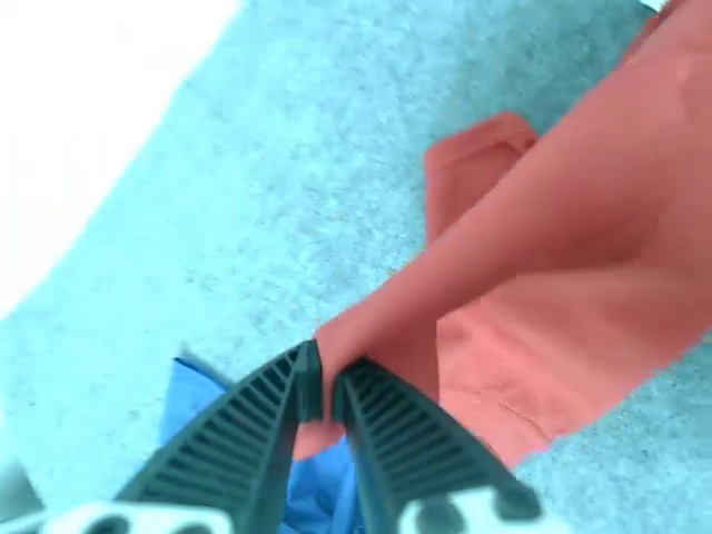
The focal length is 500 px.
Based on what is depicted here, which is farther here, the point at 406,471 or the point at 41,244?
the point at 41,244

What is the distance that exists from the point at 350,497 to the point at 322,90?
270mm

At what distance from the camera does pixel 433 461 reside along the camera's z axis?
0.089 metres

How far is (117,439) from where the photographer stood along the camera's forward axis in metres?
0.437

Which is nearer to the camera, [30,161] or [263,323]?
[263,323]

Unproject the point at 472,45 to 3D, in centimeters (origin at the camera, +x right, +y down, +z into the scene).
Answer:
(7.1, -13.4, 30.2)

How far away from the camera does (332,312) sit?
0.343 m

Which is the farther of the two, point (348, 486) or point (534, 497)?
point (348, 486)

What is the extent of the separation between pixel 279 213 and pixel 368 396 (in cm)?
26.7

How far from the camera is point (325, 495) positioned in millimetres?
333

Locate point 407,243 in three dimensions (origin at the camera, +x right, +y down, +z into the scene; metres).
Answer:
(0.034, -0.016, 0.320)

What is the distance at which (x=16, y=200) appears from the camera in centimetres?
50.0

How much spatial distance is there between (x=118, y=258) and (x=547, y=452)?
0.367m

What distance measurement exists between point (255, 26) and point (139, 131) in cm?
13.6

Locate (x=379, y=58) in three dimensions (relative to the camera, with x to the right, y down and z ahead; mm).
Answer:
(17, -137, 329)

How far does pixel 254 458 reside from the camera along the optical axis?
3.56 inches

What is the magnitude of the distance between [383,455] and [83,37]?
50.4 cm

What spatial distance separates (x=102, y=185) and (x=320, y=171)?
0.222 metres

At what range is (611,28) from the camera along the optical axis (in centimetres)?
26.9

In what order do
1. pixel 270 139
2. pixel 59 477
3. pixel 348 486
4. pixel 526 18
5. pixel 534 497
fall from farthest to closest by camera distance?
pixel 59 477, pixel 270 139, pixel 348 486, pixel 526 18, pixel 534 497

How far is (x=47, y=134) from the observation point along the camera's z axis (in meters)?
0.480

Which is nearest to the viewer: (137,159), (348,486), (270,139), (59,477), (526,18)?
(526,18)

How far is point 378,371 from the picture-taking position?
119mm
